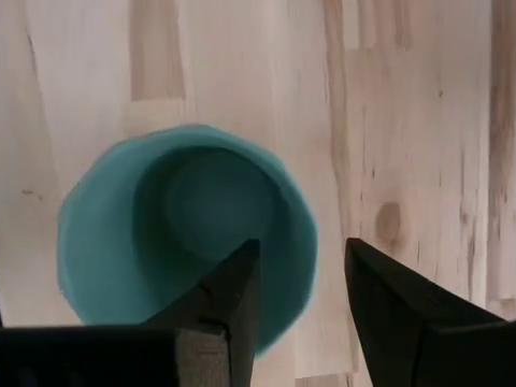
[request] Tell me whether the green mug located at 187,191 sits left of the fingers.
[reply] yes
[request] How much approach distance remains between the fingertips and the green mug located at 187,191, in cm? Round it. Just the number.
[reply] 10
